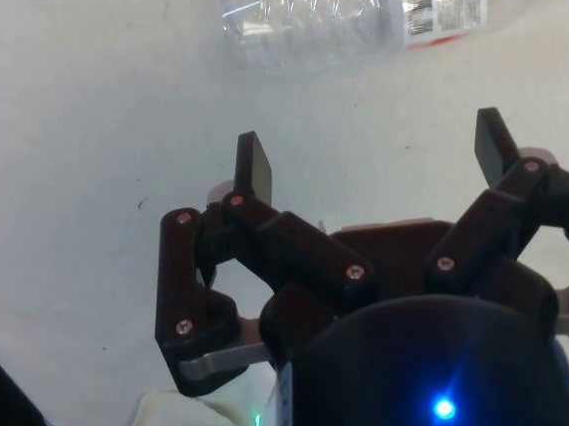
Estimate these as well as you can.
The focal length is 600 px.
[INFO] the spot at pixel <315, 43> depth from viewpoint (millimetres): 370
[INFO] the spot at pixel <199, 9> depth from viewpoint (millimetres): 408
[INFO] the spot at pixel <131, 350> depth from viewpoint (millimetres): 649
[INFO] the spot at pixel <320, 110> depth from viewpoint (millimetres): 459
